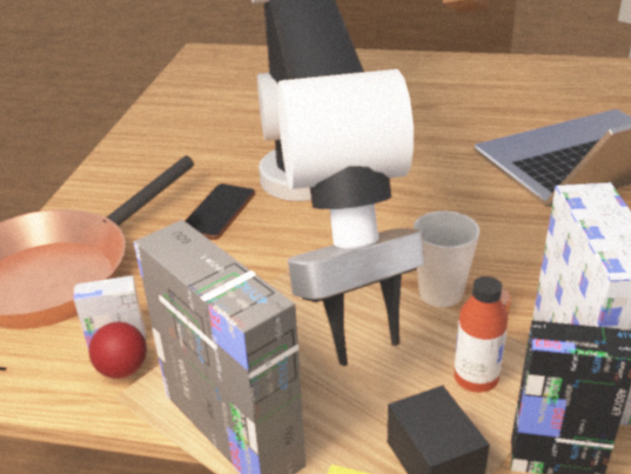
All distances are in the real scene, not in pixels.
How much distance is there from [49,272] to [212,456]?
1.385ft

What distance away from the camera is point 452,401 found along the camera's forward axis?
769 millimetres

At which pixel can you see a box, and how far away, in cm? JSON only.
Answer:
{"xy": [437, 444], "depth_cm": 72.5}

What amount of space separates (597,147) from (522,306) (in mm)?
240

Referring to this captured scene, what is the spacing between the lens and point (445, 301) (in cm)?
97.6

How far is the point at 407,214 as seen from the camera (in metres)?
1.166

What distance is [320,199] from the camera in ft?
2.361

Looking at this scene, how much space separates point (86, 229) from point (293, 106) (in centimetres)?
55.2

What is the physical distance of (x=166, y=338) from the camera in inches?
30.90

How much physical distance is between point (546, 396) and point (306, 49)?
0.415m

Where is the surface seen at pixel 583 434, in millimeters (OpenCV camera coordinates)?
(253, 186, 722)

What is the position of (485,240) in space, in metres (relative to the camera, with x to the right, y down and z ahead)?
(0.245, 0.005, 1.103)

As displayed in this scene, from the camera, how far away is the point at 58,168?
2.740 m

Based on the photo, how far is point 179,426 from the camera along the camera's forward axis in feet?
2.729

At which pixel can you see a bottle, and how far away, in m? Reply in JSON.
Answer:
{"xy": [481, 336], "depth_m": 0.812}

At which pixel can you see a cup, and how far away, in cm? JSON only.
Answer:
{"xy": [445, 261], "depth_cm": 93.0}

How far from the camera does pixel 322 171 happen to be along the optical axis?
2.296 ft
